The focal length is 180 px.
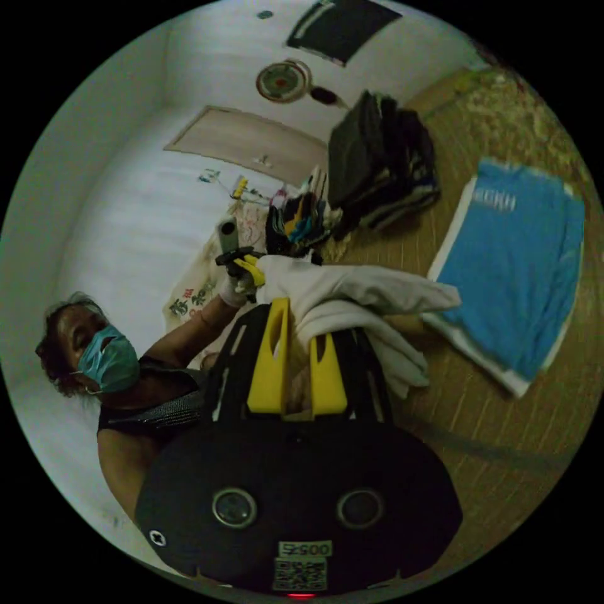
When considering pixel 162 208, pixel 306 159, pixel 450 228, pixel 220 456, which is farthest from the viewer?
pixel 306 159

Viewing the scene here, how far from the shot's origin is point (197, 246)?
4.445 ft

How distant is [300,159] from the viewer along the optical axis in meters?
1.692

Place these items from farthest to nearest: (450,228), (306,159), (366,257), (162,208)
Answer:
(306,159) > (162,208) > (366,257) > (450,228)

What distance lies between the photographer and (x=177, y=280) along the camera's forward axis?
1278 millimetres

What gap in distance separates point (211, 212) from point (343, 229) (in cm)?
133.7

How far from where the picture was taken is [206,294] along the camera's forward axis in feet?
4.355

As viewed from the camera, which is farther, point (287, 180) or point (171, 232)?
point (287, 180)

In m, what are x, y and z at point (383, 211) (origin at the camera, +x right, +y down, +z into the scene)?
(0.285, -0.336, 0.537)

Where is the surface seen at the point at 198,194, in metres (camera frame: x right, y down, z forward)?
(-1.038, -1.106, 1.365)

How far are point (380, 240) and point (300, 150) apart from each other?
1947mm

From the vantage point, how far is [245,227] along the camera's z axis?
1.485m

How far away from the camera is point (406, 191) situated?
398 mm

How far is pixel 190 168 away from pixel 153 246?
0.956 meters

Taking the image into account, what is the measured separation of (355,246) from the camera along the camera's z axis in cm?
76.0

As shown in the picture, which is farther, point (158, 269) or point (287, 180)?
point (287, 180)

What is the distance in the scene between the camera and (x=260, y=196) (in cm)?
159.7

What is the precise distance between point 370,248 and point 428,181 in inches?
13.58

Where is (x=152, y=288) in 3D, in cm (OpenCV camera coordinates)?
(-129.1, -15.5, 118.6)

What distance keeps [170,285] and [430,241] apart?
1.716 metres

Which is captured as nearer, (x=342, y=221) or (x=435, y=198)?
(x=435, y=198)

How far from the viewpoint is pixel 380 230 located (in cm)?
63.0

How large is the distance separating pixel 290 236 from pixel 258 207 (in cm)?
87.2
